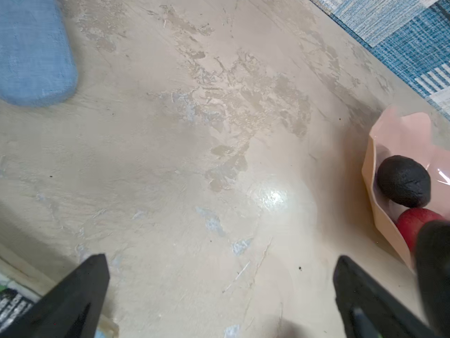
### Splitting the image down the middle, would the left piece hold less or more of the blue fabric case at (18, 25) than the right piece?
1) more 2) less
1) more

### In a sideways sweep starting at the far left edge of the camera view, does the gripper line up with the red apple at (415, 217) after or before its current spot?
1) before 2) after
2) after

